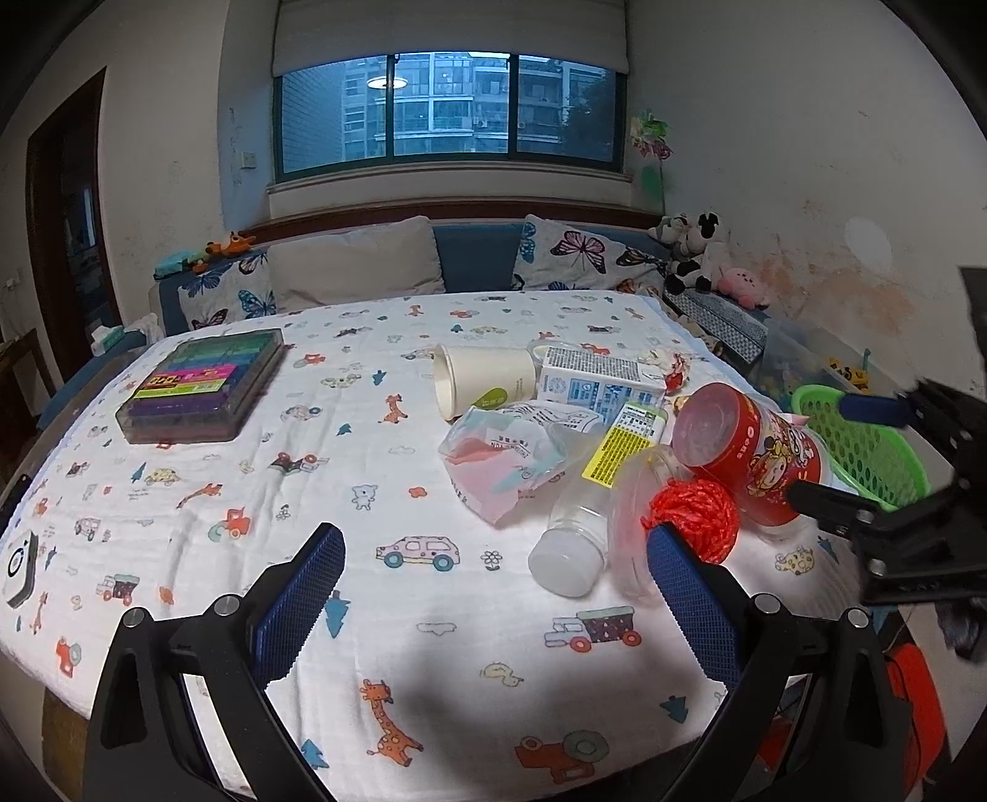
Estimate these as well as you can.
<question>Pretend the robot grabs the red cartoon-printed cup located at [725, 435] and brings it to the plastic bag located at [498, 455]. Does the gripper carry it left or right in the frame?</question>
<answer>left</answer>
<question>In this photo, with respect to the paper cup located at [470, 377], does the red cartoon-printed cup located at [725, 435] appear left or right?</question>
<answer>right</answer>
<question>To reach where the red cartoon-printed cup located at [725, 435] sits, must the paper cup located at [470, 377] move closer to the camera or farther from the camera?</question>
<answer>closer</answer>
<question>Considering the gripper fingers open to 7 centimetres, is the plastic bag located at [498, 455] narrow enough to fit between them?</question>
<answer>no</answer>
